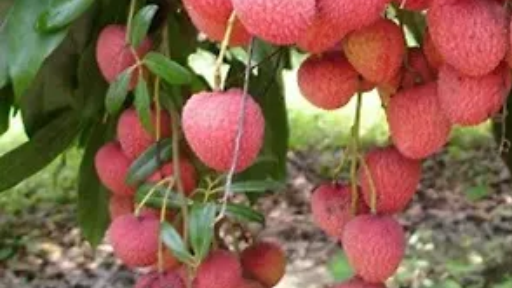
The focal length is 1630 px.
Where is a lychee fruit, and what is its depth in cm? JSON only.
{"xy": [223, 128], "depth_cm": 68.1}
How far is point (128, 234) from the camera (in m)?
0.885
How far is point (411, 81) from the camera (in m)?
0.743
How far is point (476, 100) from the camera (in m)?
0.692
